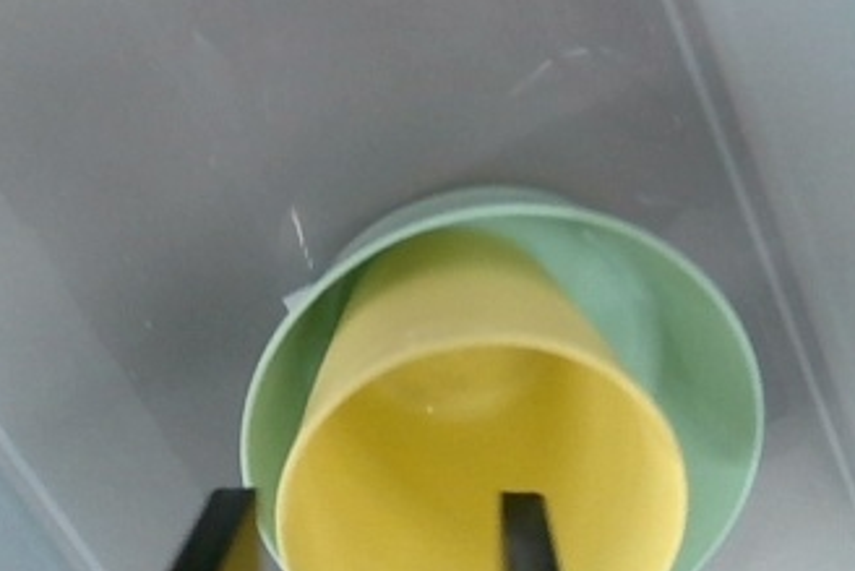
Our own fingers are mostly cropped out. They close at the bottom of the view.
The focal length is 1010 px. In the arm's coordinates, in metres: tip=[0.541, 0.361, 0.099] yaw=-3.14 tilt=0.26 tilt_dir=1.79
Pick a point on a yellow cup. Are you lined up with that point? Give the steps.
Yellow cup: pixel (465, 389)
Going straight down, the gripper lands at: (376, 268)
Offset right in the image ~ 0.022 m
Offset up in the image ~ -0.034 m
Image right, in the arm's axes = (cos(yaw), sin(yaw)) = (cos(-3.14), sin(-3.14)) = (-1.000, -0.002)
Image up, in the arm's axes = (-sin(yaw), cos(yaw)) = (0.002, -1.000)
Move = offset right * image right + offset up * image up = 0.022 * (-1.000, -0.002) + (-0.034) * (0.002, -1.000) = (-0.022, 0.034) m
Target = tip + move = (0.541, 0.361) + (-0.022, 0.034) = (0.519, 0.395) m
Distance to move = sqrt((-0.022)**2 + 0.034**2) = 0.040 m
Lined up (within 0.02 m)? 0.040 >= 0.02, so no
